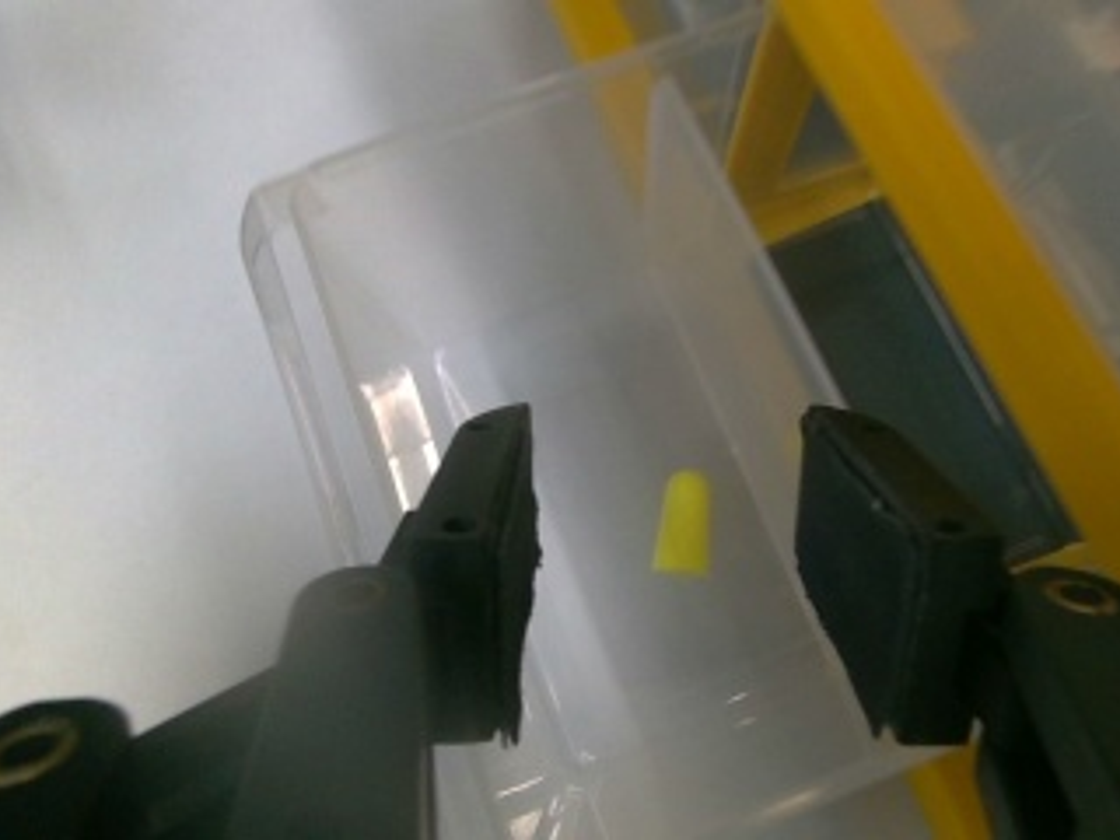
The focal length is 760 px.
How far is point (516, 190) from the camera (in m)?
0.152
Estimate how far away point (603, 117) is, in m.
0.138
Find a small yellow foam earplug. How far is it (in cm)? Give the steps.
Pixel: (680, 551)
Endpoints: (682, 474), (682, 572)
Size in the image = 572 − 474 = 98 px
Real size ≈ 2.3 cm
Depth = focal length × real size ÷ size in the image = 760 × 2.3 ÷ 98 = 17.8 cm
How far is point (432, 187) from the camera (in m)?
0.140
